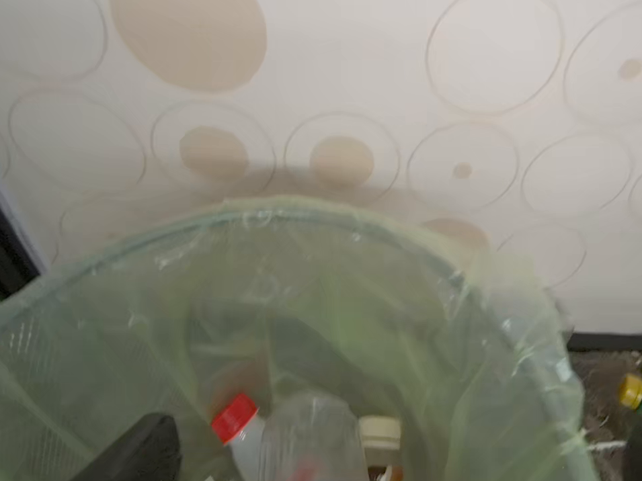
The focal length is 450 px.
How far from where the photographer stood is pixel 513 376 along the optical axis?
0.652ft

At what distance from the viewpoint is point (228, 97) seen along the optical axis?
0.371 meters

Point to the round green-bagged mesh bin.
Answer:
[319, 222]

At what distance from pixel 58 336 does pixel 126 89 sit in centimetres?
20.2

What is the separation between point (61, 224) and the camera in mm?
493

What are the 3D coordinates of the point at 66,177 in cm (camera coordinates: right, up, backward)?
(-22.1, 5.6, -44.8)

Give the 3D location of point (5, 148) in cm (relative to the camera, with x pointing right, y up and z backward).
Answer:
(-26.2, 7.7, -43.1)

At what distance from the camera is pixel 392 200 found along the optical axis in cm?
43.4

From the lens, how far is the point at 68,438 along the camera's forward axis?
0.853 feet

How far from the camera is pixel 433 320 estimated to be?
0.771ft

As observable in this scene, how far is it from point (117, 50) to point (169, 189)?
130 millimetres

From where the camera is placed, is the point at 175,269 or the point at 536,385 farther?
the point at 175,269

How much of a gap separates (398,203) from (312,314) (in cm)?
19.3

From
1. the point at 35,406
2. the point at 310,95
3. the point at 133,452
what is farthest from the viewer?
the point at 310,95

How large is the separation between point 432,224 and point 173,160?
0.250 metres

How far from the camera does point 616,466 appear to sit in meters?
0.434

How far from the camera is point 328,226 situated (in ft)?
0.830

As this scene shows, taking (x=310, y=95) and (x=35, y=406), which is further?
(x=310, y=95)
